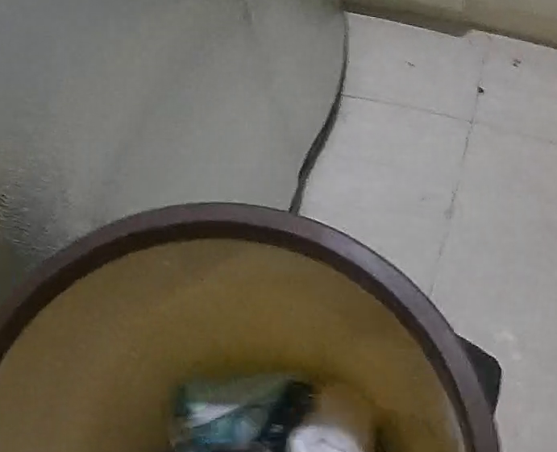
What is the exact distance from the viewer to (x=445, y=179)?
33.13 inches

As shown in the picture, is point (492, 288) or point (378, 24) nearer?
point (492, 288)

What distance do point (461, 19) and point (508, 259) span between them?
437mm

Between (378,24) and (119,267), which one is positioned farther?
(378,24)

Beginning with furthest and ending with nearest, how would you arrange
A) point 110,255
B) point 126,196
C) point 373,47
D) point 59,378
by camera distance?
1. point 373,47
2. point 126,196
3. point 59,378
4. point 110,255

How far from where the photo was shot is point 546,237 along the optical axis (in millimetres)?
774

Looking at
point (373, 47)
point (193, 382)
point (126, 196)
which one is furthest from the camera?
point (373, 47)

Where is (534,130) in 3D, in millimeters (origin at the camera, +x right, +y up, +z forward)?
(388, 158, 855)

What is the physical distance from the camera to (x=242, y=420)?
38.7cm

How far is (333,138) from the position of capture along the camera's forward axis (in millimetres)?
905

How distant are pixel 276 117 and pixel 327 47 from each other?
187mm

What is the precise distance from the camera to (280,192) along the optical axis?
2.559 feet

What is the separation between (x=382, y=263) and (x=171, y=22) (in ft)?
1.103

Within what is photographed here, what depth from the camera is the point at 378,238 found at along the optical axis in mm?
816

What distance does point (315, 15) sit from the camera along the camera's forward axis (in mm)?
774

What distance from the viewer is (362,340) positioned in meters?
0.304

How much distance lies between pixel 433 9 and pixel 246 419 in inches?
31.45

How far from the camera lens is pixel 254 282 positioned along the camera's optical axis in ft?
1.000

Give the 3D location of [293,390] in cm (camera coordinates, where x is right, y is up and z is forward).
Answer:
(1.1, -11.4, 40.5)

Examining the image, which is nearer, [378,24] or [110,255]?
[110,255]

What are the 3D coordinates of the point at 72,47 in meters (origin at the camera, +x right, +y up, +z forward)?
(-0.137, 0.126, 0.380)

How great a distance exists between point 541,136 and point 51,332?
788 mm

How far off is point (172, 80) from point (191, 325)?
243 millimetres
